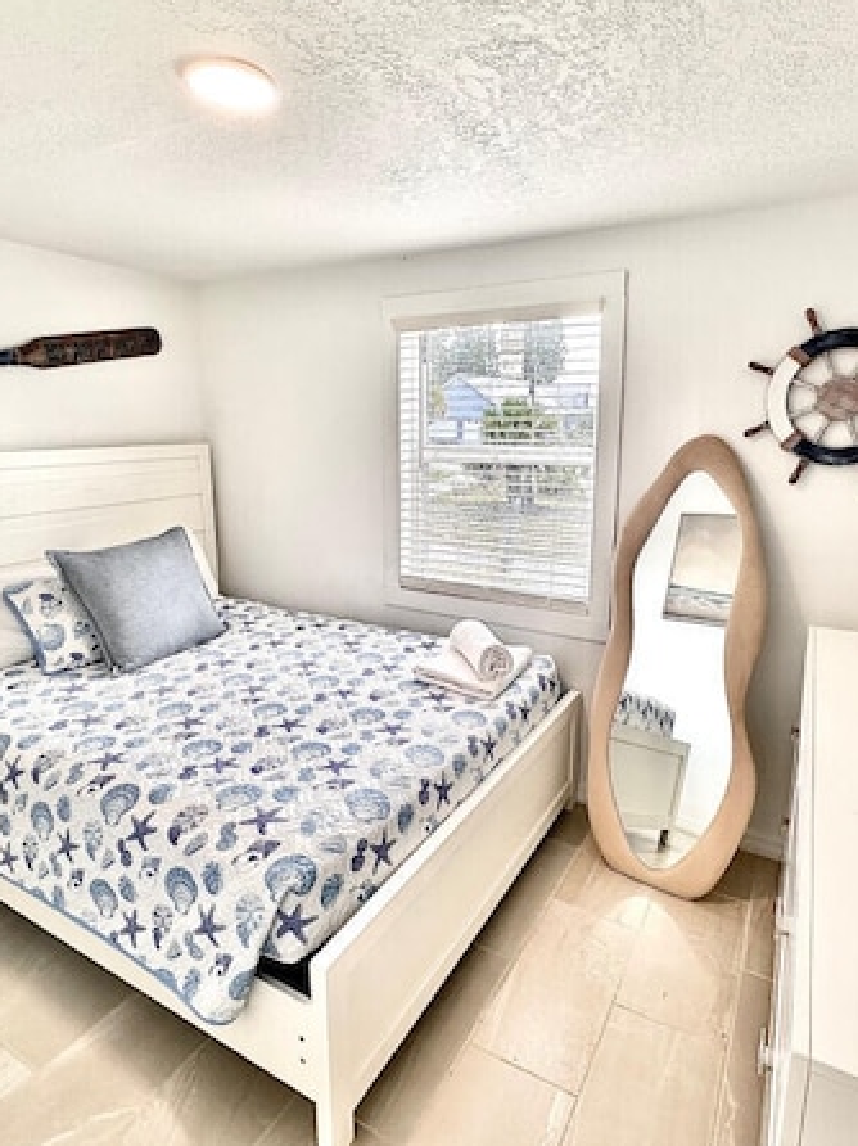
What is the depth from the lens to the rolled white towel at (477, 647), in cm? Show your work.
Edge pixels: (457, 623), (506, 678)
Real span across the view ~ 26.5 cm
Span in pixels = sqrt((506 - 457)**2 + (678 - 623)**2) = 74 px
Focal length ~ 640 px
Depth = focal length * real span / span in pixels = 640 * 26.5 / 74 = 229.2 cm
